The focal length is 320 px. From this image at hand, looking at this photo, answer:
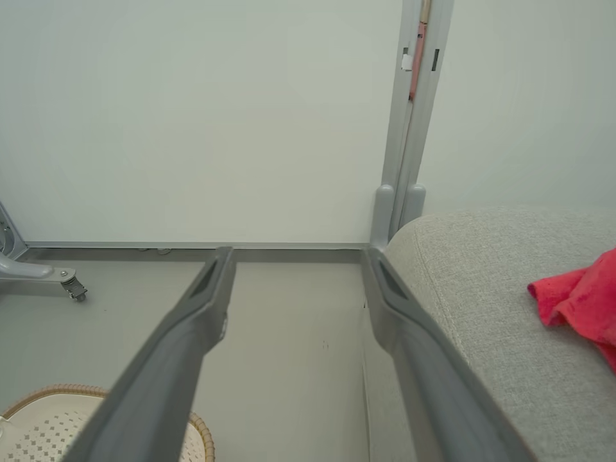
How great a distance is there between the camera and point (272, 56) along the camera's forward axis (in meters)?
0.567

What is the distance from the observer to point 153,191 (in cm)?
71.3

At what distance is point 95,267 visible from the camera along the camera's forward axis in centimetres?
83.2

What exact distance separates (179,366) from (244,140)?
2.075ft

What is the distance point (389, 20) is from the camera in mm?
539

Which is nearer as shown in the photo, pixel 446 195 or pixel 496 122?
pixel 496 122

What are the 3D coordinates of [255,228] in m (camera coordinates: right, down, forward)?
(-0.130, -0.005, 0.769)

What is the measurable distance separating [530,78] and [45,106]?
0.953m

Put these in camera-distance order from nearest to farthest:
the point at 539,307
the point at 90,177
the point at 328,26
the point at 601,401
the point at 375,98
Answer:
the point at 601,401 < the point at 539,307 < the point at 328,26 < the point at 375,98 < the point at 90,177

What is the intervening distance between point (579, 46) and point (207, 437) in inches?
32.93

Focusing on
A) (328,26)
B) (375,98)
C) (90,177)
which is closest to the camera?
(328,26)

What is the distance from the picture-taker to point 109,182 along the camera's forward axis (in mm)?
701

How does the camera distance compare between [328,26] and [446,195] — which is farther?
[446,195]

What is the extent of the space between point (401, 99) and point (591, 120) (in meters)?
0.374

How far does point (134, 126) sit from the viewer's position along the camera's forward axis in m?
0.631

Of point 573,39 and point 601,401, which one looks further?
point 573,39

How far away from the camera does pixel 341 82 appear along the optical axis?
591mm

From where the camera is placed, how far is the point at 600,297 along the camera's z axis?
0.731 ft

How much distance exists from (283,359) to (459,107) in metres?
0.589

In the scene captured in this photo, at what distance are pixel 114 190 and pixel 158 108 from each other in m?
0.242

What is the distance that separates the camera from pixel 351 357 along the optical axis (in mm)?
609

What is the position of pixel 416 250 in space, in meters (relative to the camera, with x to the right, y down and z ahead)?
(0.122, 0.022, 0.366)

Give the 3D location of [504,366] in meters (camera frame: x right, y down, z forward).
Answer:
(0.137, 0.094, 0.225)
